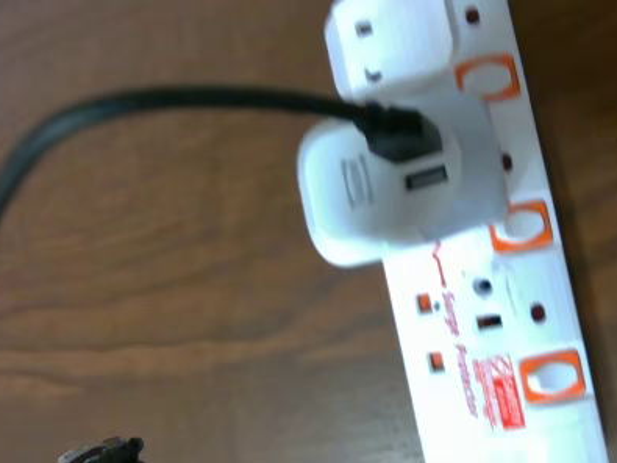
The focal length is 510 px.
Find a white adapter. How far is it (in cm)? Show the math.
Position in the image: (383, 205)
Edge pixels: (303, 205), (499, 148)
Span in the image = sqrt((499 - 303)^2 + (205 - 148)^2) = 204 px
Actual span ≈ 6.7 cm
Distance from the camera = focal length * actual span / span in the image = 510 * 6.7 / 204 = 16.8 cm
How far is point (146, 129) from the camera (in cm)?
26.7
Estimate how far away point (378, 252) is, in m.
0.166
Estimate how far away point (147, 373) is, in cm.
27.2
